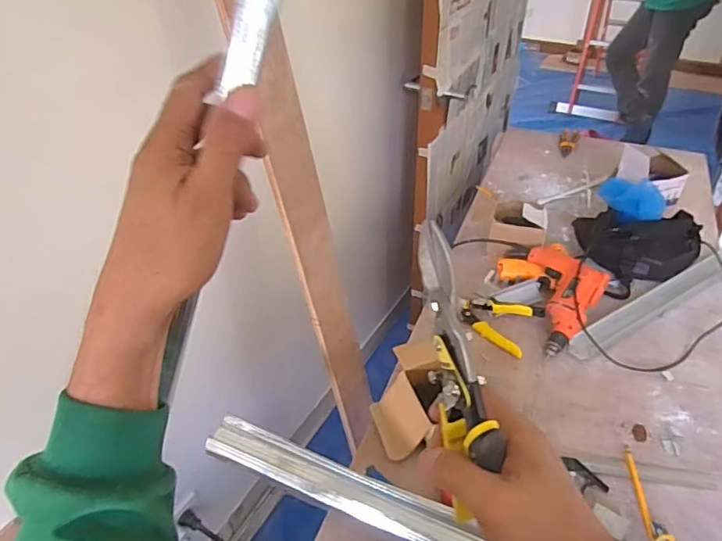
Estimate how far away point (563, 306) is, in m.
1.052
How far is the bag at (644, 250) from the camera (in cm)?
121.1
